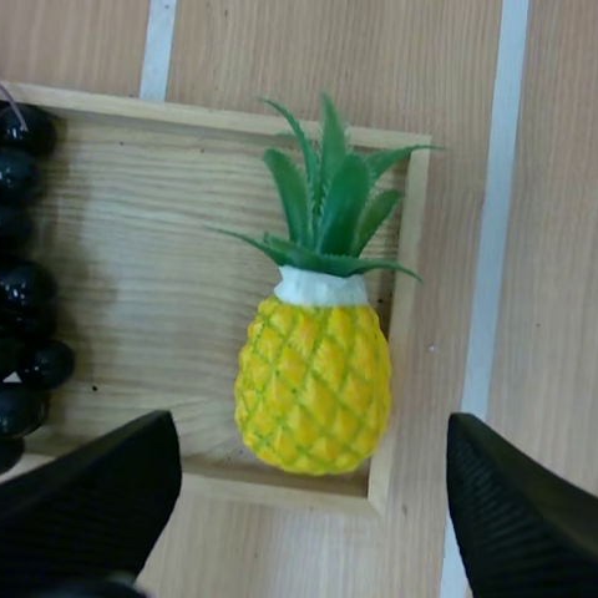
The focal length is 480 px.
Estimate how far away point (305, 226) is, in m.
0.16
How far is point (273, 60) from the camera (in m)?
0.22
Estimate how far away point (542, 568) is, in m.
0.07
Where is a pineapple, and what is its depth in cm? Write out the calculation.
Pixel: (314, 379)
Edge pixels: (307, 473), (328, 96)
Size in the image = √((328 − 307)² + (473 − 96)²) = 378 px
Actual size ≈ 12.4 cm
Depth = focal length × actual size / size in the image = 480 × 12.4 / 378 = 15.7 cm
